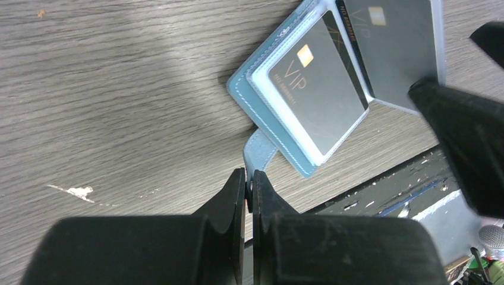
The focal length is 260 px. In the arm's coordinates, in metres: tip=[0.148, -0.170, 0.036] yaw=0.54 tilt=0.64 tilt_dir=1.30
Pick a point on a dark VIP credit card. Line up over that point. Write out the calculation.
Dark VIP credit card: pixel (314, 78)
Spot straight below the gripper: (227, 155)
Offset right in the picture ≈ 0.051 m
Offset up in the picture ≈ 0.049 m
Picture right, in the arm's axes = (cos(yaw), sin(yaw)) = (cos(0.54), sin(0.54)) = (0.858, 0.514)
Picture up, in the arm's axes = (-sin(yaw), cos(yaw)) = (-0.514, 0.858)
Move = offset right × picture right + offset up × picture up = 0.051 × (0.858, 0.514) + 0.049 × (-0.514, 0.858) = (0.019, 0.068) m
Goal = tip + move = (0.148, -0.170) + (0.019, 0.068) = (0.167, -0.102) m
Length of the move = √(0.019² + 0.068²) = 0.071 m
Lined up to begin with (within 0.02 m)? 0.071 ≥ 0.02, so no
